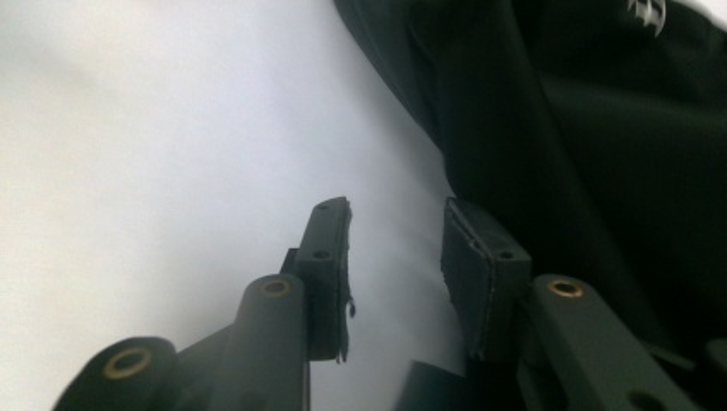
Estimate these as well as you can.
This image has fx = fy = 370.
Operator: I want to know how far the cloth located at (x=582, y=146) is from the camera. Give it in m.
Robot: About 0.12 m
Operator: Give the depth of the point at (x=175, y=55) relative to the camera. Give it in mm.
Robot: About 164 mm
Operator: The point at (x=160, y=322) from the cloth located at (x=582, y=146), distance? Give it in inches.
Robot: About 6 in
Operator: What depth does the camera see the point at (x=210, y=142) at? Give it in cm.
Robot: About 14 cm
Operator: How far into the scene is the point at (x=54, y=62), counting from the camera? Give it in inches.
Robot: About 6 in
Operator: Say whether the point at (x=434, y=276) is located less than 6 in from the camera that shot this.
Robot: Yes
